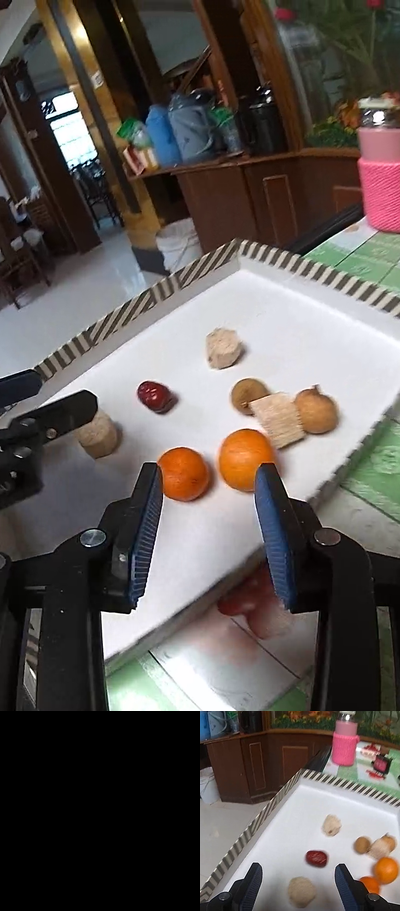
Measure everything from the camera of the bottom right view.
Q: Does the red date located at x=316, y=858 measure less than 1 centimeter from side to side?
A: No.
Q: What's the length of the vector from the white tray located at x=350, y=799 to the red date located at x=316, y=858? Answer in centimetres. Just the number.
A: 16.7
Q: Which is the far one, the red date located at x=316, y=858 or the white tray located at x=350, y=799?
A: white tray
